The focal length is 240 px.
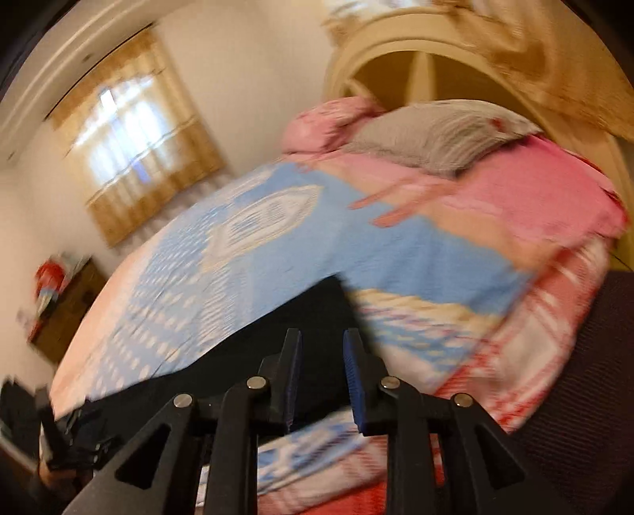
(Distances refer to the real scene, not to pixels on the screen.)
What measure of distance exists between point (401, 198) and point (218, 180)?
2.225m

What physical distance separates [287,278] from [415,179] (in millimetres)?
310

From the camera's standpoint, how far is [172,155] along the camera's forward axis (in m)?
1.783

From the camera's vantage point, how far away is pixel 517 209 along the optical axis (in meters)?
0.198

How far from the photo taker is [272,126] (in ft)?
6.610

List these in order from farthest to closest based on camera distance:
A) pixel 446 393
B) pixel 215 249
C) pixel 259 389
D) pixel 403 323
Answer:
pixel 215 249
pixel 403 323
pixel 446 393
pixel 259 389

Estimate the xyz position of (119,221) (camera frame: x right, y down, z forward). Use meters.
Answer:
(-2.050, -0.529, 1.842)

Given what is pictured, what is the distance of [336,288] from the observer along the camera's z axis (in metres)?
0.242

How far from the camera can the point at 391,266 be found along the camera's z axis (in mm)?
231

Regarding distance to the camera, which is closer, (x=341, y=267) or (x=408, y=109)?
(x=341, y=267)

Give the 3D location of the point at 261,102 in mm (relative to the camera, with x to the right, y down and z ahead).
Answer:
(-547, -1626, 1851)

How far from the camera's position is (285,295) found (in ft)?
0.971

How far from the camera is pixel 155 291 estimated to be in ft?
1.835

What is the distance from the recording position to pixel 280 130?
2.058 meters

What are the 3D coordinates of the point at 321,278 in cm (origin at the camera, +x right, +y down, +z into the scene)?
(0.3, 0.7, 28.1)

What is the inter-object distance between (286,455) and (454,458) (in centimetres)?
12.9

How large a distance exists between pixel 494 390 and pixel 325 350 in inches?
5.05

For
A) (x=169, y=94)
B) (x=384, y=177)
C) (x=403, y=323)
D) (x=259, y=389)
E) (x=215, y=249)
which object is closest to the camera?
(x=259, y=389)

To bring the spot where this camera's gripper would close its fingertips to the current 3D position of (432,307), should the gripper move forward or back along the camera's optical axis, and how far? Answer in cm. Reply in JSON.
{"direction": "forward", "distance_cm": 3.4}

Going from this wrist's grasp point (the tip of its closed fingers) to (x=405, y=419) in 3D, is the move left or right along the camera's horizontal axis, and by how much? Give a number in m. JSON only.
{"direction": "right", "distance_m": 0.024}

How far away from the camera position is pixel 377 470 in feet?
0.347

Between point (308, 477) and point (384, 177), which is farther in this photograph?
point (384, 177)

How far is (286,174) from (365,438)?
0.902 metres

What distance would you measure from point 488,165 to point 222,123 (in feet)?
7.537

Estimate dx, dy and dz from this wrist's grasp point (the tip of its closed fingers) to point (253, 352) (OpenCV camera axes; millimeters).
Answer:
(-59, 34, 73)

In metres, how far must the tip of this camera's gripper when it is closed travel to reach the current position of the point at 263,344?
0.096

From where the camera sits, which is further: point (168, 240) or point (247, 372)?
point (168, 240)
